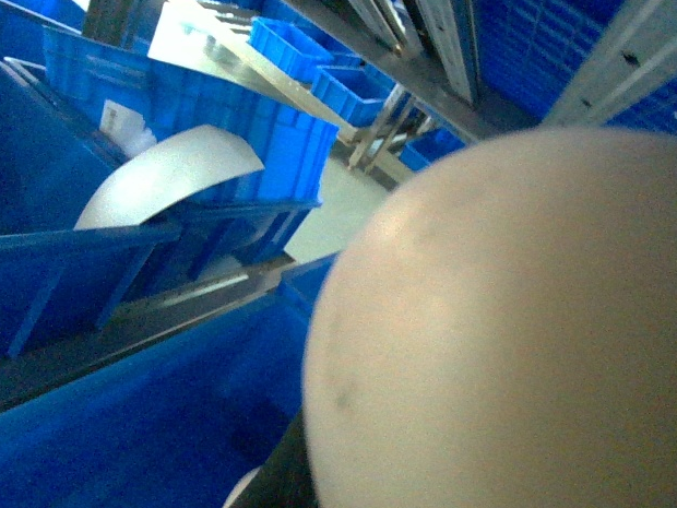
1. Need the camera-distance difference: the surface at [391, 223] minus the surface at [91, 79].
Just about -51.0 cm.
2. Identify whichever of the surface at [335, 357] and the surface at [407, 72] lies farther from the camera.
The surface at [407, 72], I'd say.
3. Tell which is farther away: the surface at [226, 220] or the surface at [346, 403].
It's the surface at [226, 220].
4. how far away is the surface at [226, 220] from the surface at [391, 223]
They're about 56.4 cm apart.
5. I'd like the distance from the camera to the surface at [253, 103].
Its depth is about 63.7 cm.
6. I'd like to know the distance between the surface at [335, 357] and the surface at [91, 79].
Straight line: 65.2 cm.
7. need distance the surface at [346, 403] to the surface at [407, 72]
I'd say 76.3 cm.
